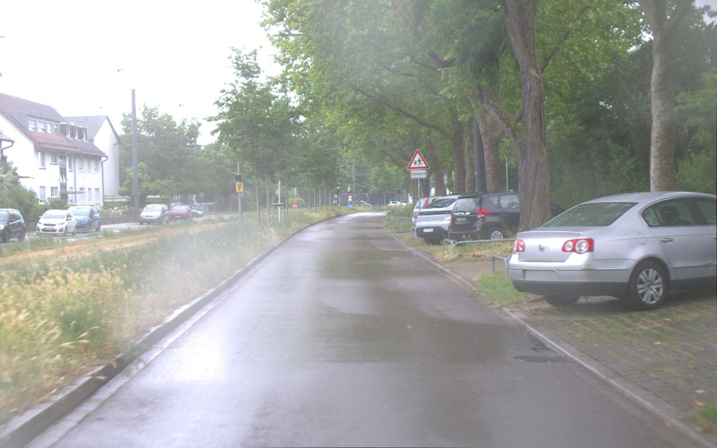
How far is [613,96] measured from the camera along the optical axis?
43413 millimetres

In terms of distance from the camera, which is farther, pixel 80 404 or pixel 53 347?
pixel 53 347

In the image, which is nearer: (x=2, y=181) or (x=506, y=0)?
(x=506, y=0)

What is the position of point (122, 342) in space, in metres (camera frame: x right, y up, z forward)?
(-2.16, -1.13, 11.82)

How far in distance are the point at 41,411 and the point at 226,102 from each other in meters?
40.5

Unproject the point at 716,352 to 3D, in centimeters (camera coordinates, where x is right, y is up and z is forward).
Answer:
(342, -126, 1215)

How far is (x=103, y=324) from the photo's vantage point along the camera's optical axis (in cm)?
1161

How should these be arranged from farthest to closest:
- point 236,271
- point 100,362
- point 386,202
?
point 386,202 > point 236,271 > point 100,362

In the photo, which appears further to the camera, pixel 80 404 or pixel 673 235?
pixel 673 235

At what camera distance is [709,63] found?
3695 centimetres

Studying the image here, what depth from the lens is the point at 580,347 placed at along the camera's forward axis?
13.4 meters

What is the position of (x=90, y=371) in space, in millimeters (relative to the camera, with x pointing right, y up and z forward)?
(-2152, -1224, 10368)

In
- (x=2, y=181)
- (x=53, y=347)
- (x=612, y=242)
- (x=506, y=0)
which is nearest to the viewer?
(x=53, y=347)

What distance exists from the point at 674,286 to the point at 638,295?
598 millimetres

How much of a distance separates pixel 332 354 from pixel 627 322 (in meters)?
4.49

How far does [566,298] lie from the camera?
17146mm

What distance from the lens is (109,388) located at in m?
10.4

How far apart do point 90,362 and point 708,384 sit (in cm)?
502

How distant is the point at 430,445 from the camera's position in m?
8.13

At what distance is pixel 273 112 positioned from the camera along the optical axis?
48.2 meters

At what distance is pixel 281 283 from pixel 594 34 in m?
26.1

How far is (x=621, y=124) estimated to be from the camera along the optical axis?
4433cm

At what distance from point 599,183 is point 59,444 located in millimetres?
40272
